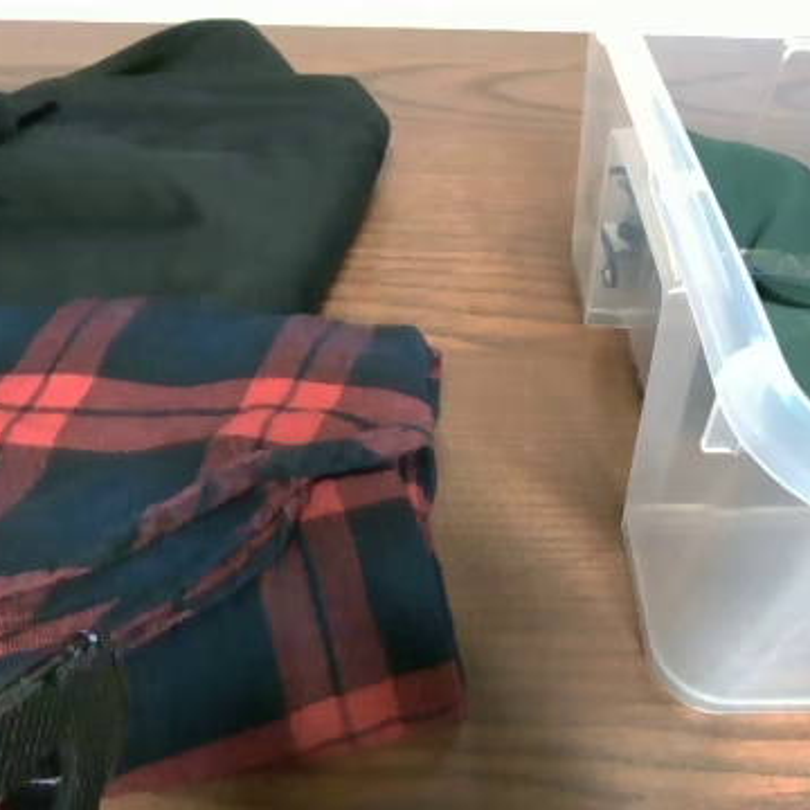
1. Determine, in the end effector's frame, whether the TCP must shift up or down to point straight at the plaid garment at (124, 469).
down
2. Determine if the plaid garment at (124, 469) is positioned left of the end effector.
yes
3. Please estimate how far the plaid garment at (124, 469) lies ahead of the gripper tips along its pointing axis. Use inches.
roughly 4.3 inches
